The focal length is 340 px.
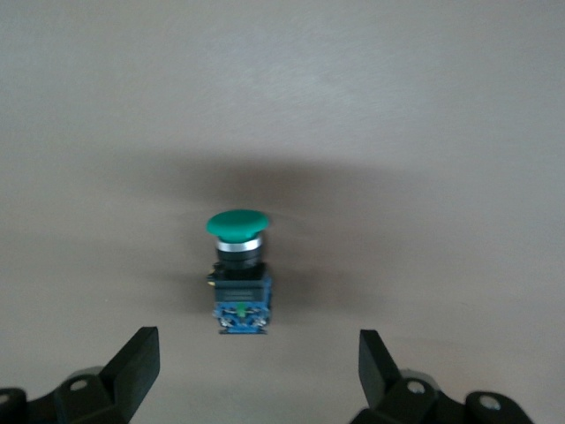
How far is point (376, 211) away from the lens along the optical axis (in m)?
0.233

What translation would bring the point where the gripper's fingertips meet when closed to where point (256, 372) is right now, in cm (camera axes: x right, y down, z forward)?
(-1.1, 6.5, 10.2)

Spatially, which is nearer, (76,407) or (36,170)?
(76,407)

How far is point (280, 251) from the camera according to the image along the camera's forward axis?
24.2 centimetres

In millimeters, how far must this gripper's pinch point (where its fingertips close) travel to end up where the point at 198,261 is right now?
99

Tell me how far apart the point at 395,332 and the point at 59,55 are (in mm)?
296

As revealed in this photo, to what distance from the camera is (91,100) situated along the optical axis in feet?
0.717

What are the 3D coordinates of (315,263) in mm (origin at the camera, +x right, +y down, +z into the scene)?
(22, 36, 243)

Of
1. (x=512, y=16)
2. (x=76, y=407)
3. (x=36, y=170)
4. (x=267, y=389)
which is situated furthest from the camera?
(x=267, y=389)

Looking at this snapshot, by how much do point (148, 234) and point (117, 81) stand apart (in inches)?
4.02

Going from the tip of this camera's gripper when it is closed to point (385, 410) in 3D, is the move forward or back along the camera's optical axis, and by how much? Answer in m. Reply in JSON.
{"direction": "back", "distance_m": 0.070}

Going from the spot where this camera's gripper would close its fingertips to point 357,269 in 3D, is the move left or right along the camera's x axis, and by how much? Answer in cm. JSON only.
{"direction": "right", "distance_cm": 6.3}

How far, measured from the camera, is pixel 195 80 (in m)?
0.215

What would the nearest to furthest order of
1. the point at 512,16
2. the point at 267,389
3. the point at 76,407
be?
the point at 76,407 → the point at 512,16 → the point at 267,389

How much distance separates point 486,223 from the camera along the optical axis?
0.233 meters

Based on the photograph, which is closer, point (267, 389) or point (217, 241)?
point (217, 241)

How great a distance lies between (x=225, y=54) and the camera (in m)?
0.210

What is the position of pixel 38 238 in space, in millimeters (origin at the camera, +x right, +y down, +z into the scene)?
(-176, 18, 242)

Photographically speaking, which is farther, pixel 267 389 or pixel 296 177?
pixel 267 389

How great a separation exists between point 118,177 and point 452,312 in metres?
0.256

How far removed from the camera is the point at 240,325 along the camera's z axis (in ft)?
0.748

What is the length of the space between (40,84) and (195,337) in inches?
7.99

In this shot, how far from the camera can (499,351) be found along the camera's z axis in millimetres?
257

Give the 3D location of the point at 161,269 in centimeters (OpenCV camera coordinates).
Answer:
(-8.9, 4.1, 24.7)

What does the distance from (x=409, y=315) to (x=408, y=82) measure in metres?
0.163

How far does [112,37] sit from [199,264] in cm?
15.7

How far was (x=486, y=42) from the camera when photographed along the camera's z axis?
8.10 inches
